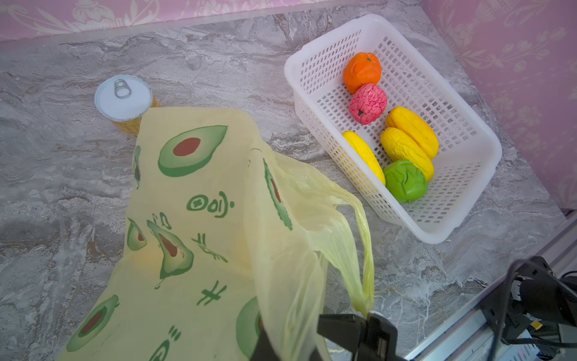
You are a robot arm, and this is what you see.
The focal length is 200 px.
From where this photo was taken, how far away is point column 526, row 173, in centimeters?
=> 50.5 cm.
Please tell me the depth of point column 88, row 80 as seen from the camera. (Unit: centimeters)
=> About 36.1 cm.
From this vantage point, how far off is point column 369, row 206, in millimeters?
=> It's roughly 396 mm from the lens.
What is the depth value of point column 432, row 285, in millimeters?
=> I'd say 375 mm.
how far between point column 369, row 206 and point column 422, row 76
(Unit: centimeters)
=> Roughly 25.8 cm.
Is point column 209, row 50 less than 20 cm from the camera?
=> no
